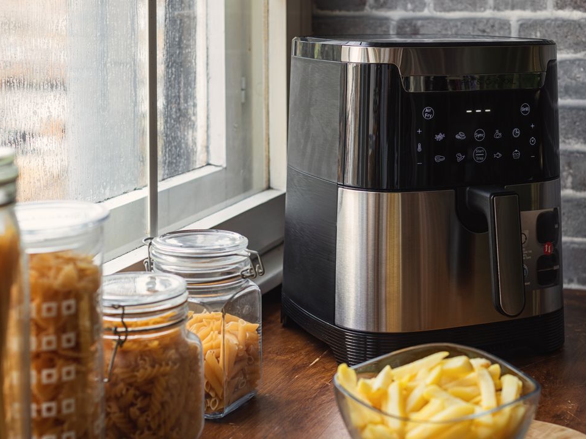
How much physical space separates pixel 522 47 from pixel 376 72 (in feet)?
0.59

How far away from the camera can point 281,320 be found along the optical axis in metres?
1.16

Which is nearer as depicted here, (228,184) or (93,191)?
(93,191)

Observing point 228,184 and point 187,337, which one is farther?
point 228,184

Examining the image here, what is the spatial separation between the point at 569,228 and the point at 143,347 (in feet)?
2.74

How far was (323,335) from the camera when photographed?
102 centimetres

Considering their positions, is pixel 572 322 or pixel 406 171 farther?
pixel 572 322

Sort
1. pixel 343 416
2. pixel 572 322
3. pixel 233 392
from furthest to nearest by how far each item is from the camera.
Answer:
1. pixel 572 322
2. pixel 233 392
3. pixel 343 416

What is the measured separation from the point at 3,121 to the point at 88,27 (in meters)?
0.17

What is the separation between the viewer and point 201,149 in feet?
4.01

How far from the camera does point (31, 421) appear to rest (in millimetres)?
621

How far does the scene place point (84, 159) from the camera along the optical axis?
3.13 ft

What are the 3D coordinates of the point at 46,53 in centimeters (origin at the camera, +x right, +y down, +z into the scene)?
(-25, -17, 86)

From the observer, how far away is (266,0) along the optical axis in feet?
4.46

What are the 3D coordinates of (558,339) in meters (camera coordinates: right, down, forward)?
(0.33, 0.15, 1.03)

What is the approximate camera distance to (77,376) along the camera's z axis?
65cm

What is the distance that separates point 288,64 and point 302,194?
0.40 meters

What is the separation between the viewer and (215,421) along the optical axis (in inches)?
33.7

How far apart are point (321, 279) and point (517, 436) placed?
37 cm

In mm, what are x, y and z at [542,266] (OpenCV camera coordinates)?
(297, 56, 980)

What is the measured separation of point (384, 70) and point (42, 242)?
0.43 metres

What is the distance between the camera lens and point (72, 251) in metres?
0.64

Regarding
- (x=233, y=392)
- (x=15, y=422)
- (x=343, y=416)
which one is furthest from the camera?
(x=233, y=392)
